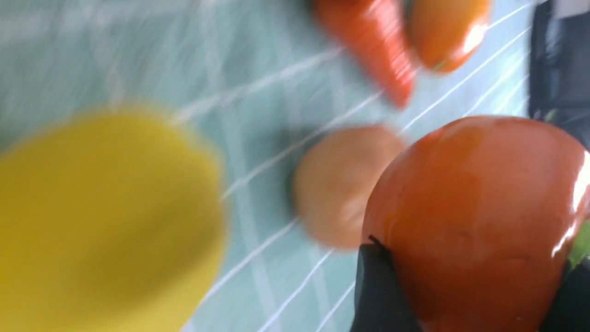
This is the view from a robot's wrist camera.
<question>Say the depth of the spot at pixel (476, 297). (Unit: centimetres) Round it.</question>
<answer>Roughly 9 cm.</answer>
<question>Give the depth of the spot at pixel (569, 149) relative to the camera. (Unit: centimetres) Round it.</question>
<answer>Roughly 10 cm.</answer>
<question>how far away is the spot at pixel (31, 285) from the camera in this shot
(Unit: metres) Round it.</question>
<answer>Roughly 0.09 m.</answer>
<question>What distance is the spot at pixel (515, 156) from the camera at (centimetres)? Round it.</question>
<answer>Roughly 10 cm.</answer>
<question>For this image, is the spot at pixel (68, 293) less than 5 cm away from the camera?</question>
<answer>No.</answer>
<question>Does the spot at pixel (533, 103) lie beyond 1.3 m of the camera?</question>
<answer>No.</answer>
